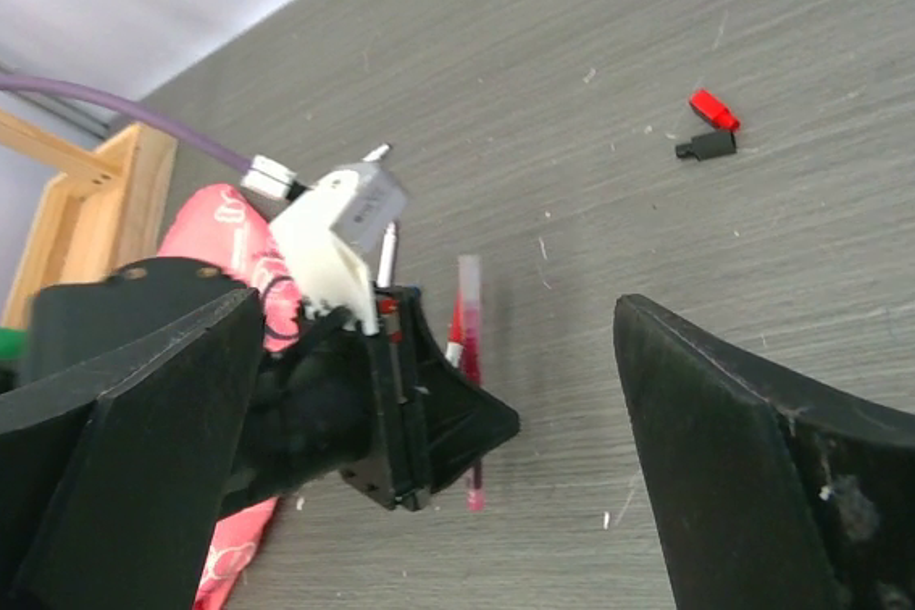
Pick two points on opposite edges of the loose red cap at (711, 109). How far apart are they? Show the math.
Actual size ≈ 3.6 cm
Edges: (693, 93), (735, 131)
Size in the image = √((735 - 693)² + (131 - 93)²) = 57 px
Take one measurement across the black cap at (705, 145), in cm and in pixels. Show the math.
Actual size ≈ 3.5 cm
Edges: (674, 151), (735, 140)
Size in the image = √((735 - 674)² + (151 - 140)²) = 62 px
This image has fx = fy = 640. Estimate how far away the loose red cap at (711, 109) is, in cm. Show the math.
Distance = focal length · actual size / size in the image = 640 · 3.6 / 57 = 40.4 cm
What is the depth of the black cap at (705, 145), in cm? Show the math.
Distance = focal length · actual size / size in the image = 640 · 3.5 / 62 = 36.1 cm
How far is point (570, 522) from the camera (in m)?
0.348
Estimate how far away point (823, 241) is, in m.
0.330
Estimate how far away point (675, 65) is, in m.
0.425
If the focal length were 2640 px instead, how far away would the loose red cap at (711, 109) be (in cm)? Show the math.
Distance = focal length · actual size / size in the image = 2640 · 3.6 / 57 = 166.7 cm
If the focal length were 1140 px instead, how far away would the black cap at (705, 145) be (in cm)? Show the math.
Distance = focal length · actual size / size in the image = 1140 · 3.5 / 62 = 64.4 cm
